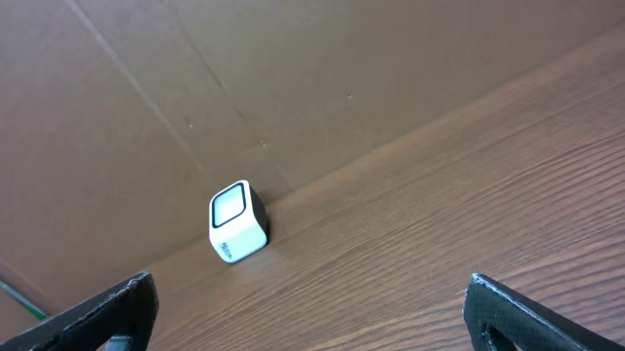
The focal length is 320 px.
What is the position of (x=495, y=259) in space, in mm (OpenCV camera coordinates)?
(173, 80, 292)

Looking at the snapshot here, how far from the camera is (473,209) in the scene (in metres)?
0.361

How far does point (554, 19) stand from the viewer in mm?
516

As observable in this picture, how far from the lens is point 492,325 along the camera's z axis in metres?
0.081

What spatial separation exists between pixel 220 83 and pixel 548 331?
601mm

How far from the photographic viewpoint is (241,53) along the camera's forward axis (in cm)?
56.2

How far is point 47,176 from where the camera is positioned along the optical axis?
0.696 m

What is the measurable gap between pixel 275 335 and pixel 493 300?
328mm

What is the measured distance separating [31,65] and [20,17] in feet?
0.270

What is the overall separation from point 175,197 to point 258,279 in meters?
0.337

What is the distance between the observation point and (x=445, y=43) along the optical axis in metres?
0.540

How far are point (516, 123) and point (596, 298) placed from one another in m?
0.294

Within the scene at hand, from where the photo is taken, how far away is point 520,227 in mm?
307

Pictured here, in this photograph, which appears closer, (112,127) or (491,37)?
(491,37)

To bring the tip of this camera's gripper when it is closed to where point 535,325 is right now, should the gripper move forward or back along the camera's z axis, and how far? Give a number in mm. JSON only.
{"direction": "back", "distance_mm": 29}

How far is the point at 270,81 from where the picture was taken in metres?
0.582

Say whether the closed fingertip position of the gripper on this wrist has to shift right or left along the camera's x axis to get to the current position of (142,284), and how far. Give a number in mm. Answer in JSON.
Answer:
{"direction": "left", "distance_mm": 46}

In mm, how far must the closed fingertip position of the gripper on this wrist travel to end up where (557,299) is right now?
243

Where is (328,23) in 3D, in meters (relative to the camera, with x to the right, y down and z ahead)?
(0.032, -0.255, 0.535)

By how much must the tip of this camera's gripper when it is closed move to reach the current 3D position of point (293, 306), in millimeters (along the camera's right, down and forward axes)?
(-19, 126, 289)

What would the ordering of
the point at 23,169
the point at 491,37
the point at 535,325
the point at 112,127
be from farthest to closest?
1. the point at 23,169
2. the point at 112,127
3. the point at 491,37
4. the point at 535,325

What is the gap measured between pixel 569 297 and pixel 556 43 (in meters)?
0.487

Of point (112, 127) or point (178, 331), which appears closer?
point (178, 331)

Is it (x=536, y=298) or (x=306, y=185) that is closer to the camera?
(x=536, y=298)

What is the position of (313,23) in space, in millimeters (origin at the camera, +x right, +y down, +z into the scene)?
(7, -256, 536)

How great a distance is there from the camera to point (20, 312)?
90.6cm

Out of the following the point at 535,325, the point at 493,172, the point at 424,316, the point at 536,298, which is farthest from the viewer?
the point at 493,172
